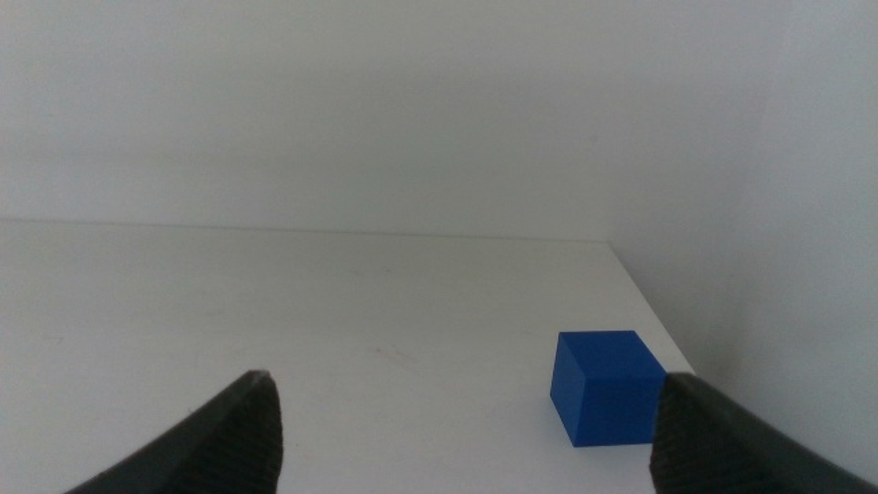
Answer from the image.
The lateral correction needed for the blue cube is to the right.
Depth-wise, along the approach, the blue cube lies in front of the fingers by 20.8 centimetres.
